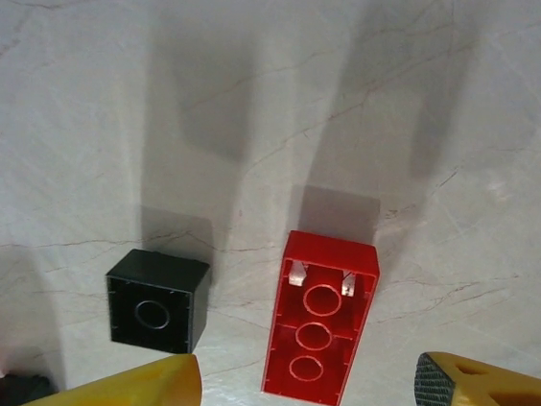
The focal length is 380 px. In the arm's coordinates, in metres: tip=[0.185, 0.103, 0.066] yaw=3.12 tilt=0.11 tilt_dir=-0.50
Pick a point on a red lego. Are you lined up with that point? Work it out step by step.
Red lego: at (329, 275)
Going straight down, the gripper lands at: (318, 291)
Error right in the picture ~ 0.003 m
Error up in the picture ~ 0.005 m
Picture right, in the arm's axes = (cos(yaw), sin(yaw)) = (cos(3.12), sin(3.12)) = (-1.000, 0.022)
Picture up, in the arm's axes = (-sin(yaw), cos(yaw)) = (-0.022, -1.000)
Move = error right * picture right + error up * picture up = 0.003 * (-1.000, 0.022) + 0.005 * (-0.022, -1.000) = (-0.003, -0.005) m
Target = tip + move = (0.185, 0.103) + (-0.003, -0.005) = (0.182, 0.098) m
Length of the move = sqrt((-0.003)**2 + (-0.005)**2) = 0.006 m
Lined up (within 0.02 m)? 0.006 < 0.02, so yes
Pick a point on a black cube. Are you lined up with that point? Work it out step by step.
Black cube: at (156, 290)
Going straight down, the gripper lands at: (318, 291)
Error right in the picture ~ -0.057 m
Error up in the picture ~ -0.001 m
Picture right, in the arm's axes = (cos(yaw), sin(yaw)) = (cos(3.12), sin(3.12)) = (-1.000, 0.022)
Picture up, in the arm's axes = (-sin(yaw), cos(yaw)) = (-0.022, -1.000)
Move = error right * picture right + error up * picture up = -0.057 * (-1.000, 0.022) + (-0.001) * (-0.022, -1.000) = (0.057, 0.000) m
Target = tip + move = (0.185, 0.103) + (0.057, 0.000) = (0.242, 0.103) m
Length of the move = sqrt(0.057**2 + 0.000**2) = 0.057 m
Lined up (within 0.02 m)? 0.057 >= 0.02, so no
